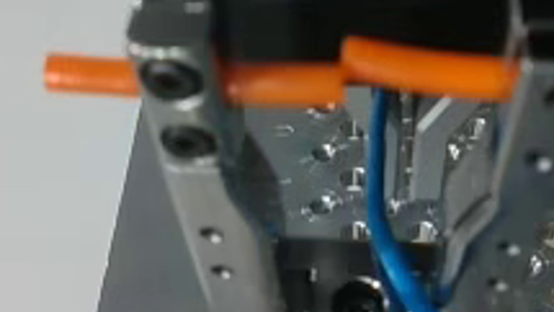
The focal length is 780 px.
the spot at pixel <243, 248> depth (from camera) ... 6.9 cm.
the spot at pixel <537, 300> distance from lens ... 21.5 cm.
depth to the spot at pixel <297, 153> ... 25.1 cm.
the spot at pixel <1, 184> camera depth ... 25.7 cm.
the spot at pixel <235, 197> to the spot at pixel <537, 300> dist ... 17.4 cm.
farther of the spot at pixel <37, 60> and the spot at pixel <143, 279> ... The spot at pixel <37, 60>.
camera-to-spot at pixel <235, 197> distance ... 6.3 cm.
